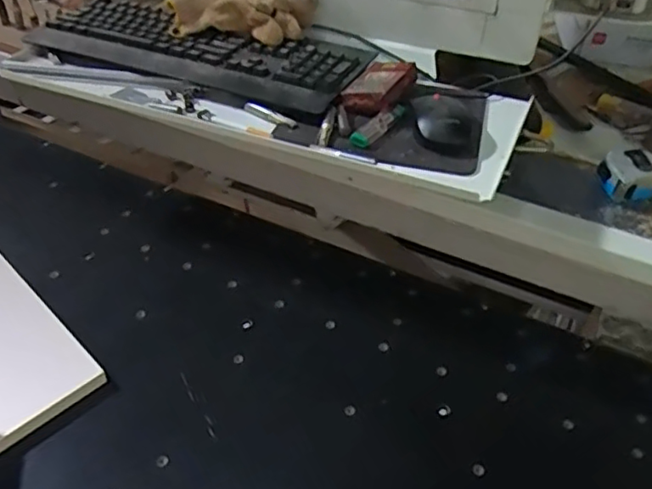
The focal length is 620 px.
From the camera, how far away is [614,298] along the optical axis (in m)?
1.107

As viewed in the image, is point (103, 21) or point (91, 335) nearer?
point (91, 335)

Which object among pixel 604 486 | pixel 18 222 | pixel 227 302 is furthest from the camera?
pixel 18 222

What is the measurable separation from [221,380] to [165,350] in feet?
0.275

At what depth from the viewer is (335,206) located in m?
1.263

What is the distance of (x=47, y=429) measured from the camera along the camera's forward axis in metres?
0.658

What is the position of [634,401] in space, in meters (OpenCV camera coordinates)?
(0.348, 0.176, 0.727)

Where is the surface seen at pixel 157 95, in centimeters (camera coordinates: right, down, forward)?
(-20.6, -18.2, 74.8)

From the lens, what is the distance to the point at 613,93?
0.931m

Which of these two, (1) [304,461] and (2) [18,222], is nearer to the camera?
(1) [304,461]

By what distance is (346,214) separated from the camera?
4.150ft

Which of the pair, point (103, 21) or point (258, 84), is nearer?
point (258, 84)

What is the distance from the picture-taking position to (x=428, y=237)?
47.68 inches

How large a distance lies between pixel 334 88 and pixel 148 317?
1.198ft

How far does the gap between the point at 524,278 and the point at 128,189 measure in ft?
2.412

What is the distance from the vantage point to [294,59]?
745 millimetres

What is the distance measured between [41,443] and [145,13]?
57.5cm

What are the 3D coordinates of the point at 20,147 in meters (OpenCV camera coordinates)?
(-0.543, -0.173, 1.087)

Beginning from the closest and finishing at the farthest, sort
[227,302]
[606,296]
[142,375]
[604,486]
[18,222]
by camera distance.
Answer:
[604,486] < [142,375] < [227,302] < [18,222] < [606,296]

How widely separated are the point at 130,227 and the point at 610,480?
68.7 cm

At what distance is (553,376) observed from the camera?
742 mm

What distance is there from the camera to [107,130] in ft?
4.669

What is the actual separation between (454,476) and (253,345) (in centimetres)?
26.9
